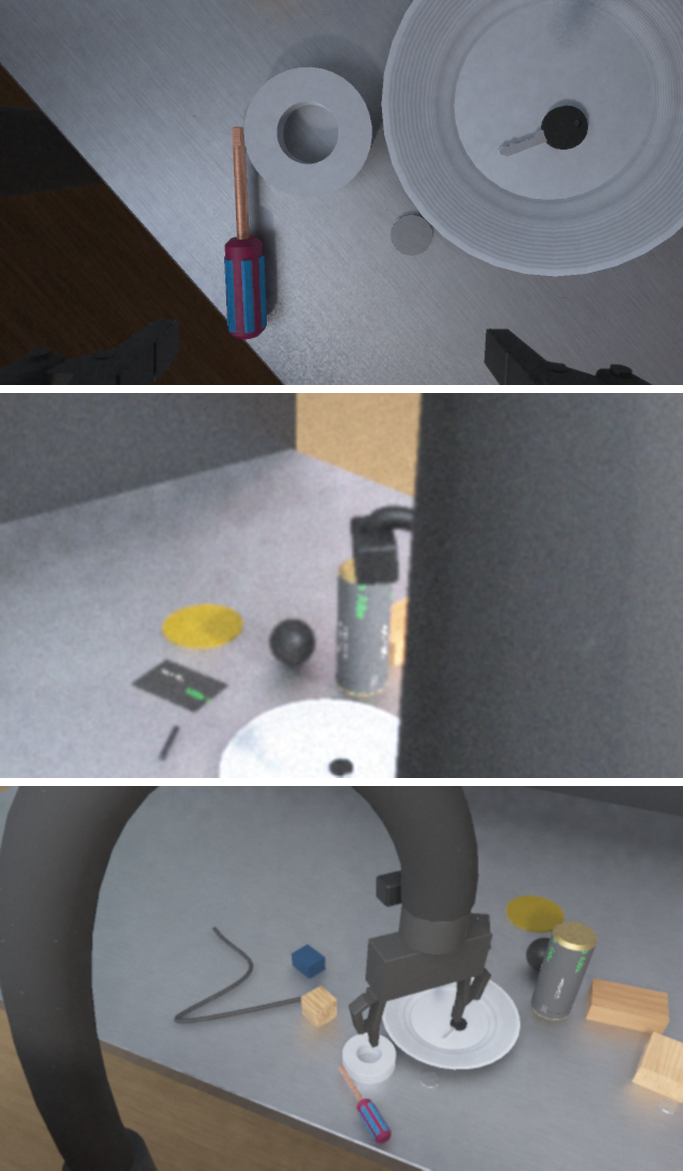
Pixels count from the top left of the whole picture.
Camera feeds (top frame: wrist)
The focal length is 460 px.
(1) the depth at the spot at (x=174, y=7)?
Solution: 25.0 cm or so.
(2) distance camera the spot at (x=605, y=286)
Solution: 25.4 cm or so.
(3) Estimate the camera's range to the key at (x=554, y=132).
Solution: Around 24.0 cm.
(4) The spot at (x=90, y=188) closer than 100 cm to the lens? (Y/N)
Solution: Y
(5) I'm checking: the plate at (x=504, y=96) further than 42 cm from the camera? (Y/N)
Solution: N
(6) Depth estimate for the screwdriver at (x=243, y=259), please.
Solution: It's 24.1 cm away.
